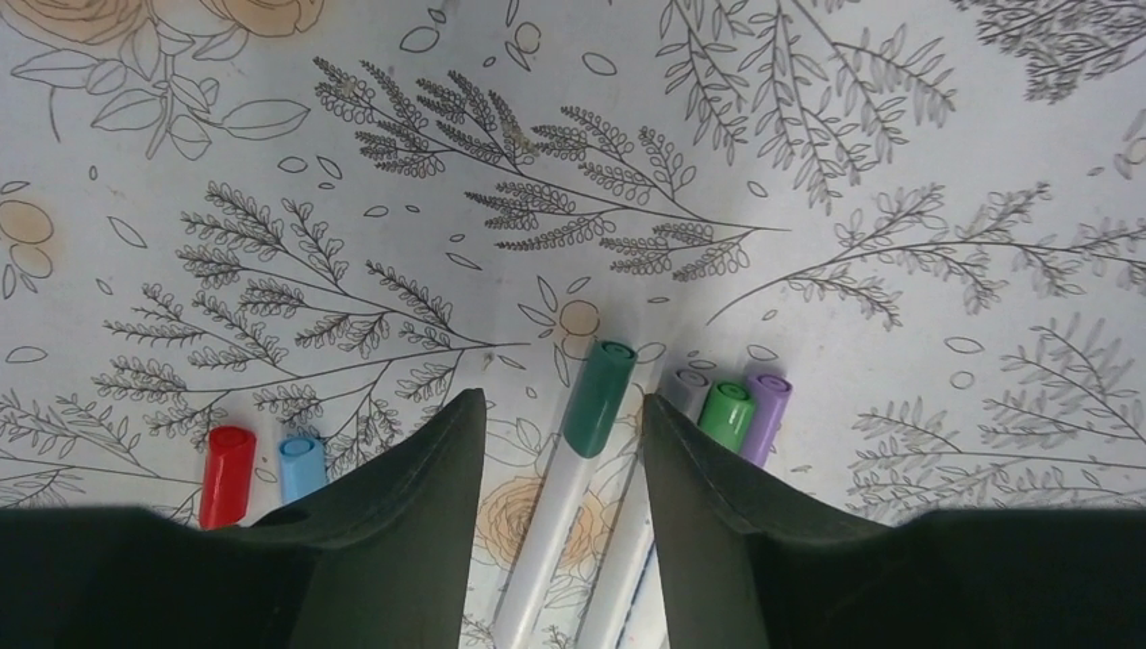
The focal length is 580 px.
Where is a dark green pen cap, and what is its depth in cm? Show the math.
Location: (603, 381)
Edge pixels: (577, 452), (616, 342)
Span in the image = √((616 − 577)² + (452 − 342)²) = 117 px
True span ≈ 3.2 cm
Distance from the camera = focal length × true span ÷ span in the image = 580 × 3.2 ÷ 117 = 15.9 cm
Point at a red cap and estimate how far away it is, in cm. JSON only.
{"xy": [229, 440], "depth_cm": 16.3}
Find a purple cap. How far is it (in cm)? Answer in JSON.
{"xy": [769, 388], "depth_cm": 15.4}
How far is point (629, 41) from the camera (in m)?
0.126
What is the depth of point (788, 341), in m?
0.157
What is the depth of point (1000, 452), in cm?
17.3
